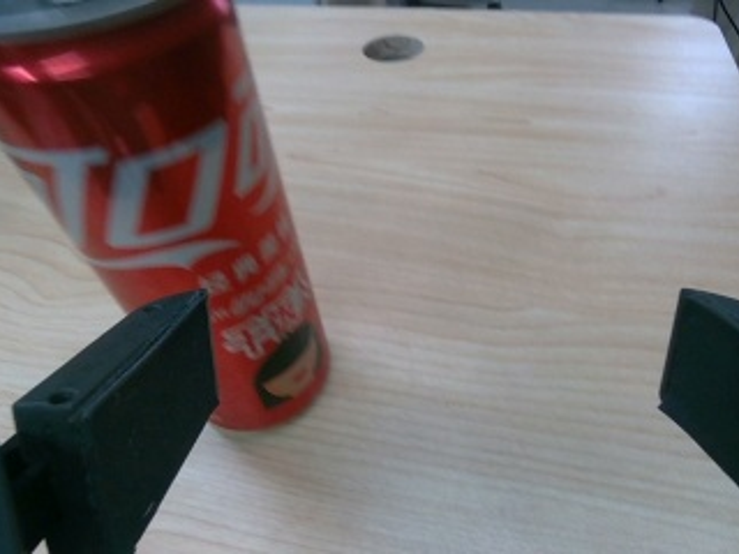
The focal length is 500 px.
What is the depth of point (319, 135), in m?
0.33
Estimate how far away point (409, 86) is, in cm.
36.0
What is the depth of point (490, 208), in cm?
26.5
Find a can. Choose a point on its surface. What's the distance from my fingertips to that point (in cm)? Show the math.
Where the fingertips would meet: at (433, 305), depth ~ 11.2 cm
Can: at (172, 218), depth ~ 11.3 cm
Forward = object depth - fingertip depth = 11.3 - 11.2 = 0.1 cm
Right of the fingertips ~ -5.9 cm
Down from the fingertips ~ -2.0 cm
Straight-line distance = sqrt(forward**2 + right**2 + down**2) = sqrt(0.1**2 + (-5.9)**2 + (-2.0)**2) = 6.2 cm
